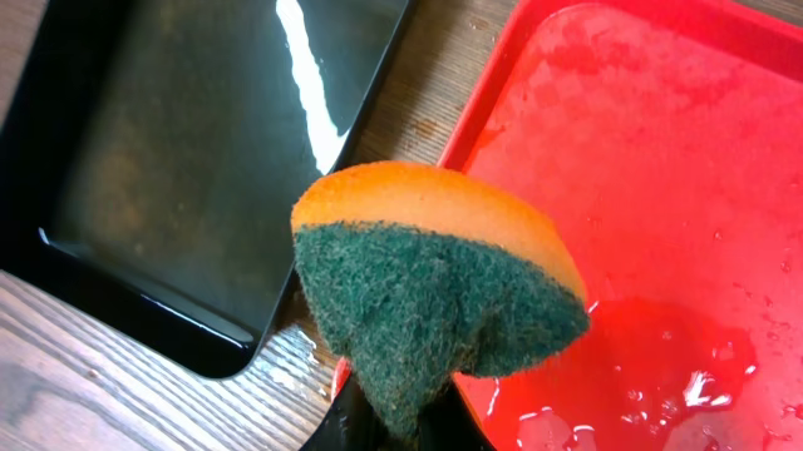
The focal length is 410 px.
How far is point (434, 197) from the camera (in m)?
0.071
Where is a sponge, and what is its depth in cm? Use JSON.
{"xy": [444, 290], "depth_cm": 6.5}
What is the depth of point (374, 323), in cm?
6.5
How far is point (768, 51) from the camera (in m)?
0.203
